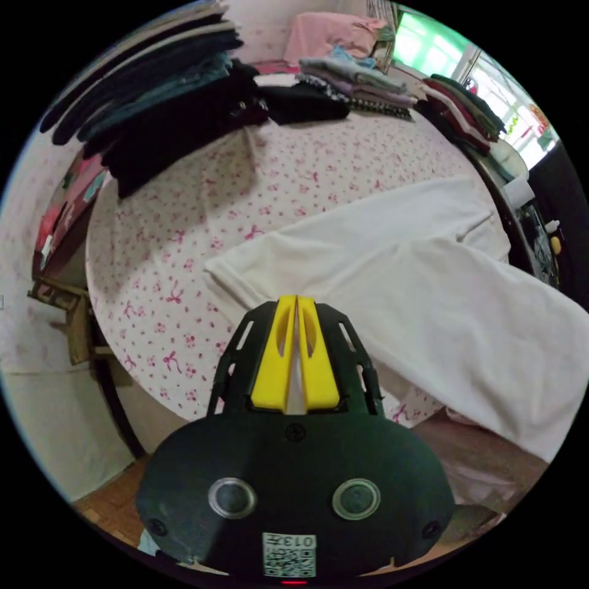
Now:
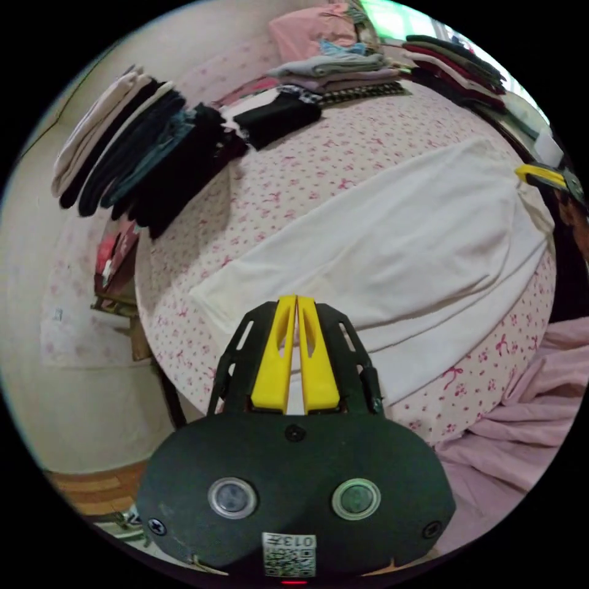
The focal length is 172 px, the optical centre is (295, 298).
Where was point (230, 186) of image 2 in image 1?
[252, 150]
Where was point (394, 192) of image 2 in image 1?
[416, 204]
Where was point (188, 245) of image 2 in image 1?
[182, 207]
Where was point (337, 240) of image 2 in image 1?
[382, 232]
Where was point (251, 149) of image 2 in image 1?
[271, 122]
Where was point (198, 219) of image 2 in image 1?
[200, 178]
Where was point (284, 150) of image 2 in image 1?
[314, 134]
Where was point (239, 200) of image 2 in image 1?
[265, 167]
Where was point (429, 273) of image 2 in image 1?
[445, 270]
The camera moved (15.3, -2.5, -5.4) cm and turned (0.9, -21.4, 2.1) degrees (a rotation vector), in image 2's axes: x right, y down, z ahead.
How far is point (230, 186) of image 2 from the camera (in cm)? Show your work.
Match in image 1: (252, 150)
Lens distortion: too large to triangulate
Depth ~ 33.9 cm
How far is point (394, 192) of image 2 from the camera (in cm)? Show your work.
Match in image 1: (416, 204)
Lens distortion: too large to triangulate
Depth ~ 21.1 cm
